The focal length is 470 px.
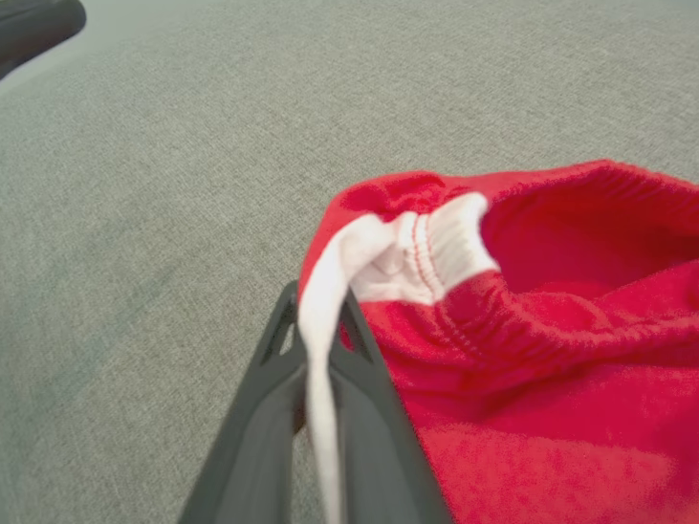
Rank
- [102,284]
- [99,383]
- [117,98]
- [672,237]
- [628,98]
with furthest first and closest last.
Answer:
[117,98] → [628,98] → [102,284] → [99,383] → [672,237]

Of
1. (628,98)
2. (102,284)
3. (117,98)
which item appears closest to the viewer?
(102,284)

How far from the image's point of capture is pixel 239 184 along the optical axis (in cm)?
23.4

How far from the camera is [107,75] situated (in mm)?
337

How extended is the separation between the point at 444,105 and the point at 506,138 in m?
0.040

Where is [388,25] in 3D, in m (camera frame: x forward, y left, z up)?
(0.322, -0.027, 0.161)

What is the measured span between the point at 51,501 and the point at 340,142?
0.653 feet

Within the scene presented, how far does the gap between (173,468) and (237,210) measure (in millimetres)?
116

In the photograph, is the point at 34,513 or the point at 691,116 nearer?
the point at 34,513

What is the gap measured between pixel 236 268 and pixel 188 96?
0.155 meters

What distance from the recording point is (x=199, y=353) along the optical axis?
180 mm

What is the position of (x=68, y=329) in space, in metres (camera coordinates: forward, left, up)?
(0.201, 0.127, -0.031)

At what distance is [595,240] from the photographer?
15.3 centimetres

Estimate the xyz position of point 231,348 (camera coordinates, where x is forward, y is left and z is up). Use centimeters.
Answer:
(17.9, 4.5, -3.3)

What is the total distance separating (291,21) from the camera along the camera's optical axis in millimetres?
348

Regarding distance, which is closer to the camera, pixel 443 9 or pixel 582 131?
pixel 582 131

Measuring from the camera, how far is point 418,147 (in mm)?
233

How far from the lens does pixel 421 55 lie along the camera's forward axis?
0.289 metres

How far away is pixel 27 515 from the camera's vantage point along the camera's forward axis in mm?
160

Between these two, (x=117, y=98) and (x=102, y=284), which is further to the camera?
(x=117, y=98)

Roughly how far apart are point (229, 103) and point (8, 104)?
0.677 feet

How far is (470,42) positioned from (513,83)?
5.4cm

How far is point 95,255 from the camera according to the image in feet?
0.731
